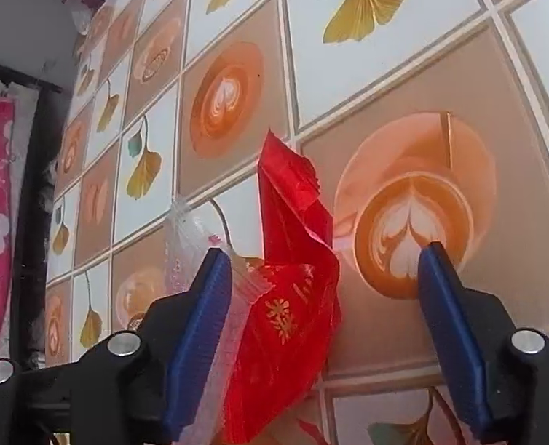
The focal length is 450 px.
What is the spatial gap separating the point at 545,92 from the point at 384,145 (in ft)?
0.19

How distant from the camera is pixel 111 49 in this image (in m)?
0.45

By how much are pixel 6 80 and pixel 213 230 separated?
7.816 feet

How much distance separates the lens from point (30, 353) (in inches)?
77.61

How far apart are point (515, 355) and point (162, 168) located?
243mm

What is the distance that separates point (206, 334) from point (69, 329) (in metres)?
0.33

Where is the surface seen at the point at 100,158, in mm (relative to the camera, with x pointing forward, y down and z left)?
(386, -54, 161)

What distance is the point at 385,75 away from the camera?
15.0 centimetres

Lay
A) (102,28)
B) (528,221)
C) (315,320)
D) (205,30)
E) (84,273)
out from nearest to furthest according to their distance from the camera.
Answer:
(528,221)
(315,320)
(205,30)
(84,273)
(102,28)

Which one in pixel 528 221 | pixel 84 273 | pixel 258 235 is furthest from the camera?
pixel 84 273

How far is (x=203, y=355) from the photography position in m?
0.10

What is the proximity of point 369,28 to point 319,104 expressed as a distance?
1.47 inches

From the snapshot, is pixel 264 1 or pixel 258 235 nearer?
pixel 258 235

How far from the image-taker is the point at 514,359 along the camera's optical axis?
0.07 m

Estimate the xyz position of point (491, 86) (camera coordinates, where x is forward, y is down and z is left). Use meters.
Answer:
(0.116, -0.039, -0.064)

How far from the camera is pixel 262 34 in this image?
0.727 ft

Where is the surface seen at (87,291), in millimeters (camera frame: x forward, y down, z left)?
(350, 62, 157)

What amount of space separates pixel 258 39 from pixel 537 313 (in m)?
0.19

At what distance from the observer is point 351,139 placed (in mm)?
159

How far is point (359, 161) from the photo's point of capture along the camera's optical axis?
15.5 centimetres

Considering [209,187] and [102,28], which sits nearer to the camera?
[209,187]

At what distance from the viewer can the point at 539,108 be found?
0.10 metres

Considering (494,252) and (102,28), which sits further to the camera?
(102,28)
